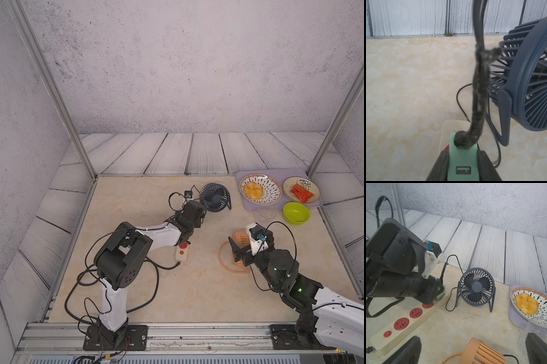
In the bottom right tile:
the cream power strip @ [406, 322] from gripper fingertips - 27.1 cm
the small orange fan @ [482, 353] from gripper fingertips - 8.3 cm
the dark blue desk fan @ [476, 287] from gripper fingertips - 26.2 cm
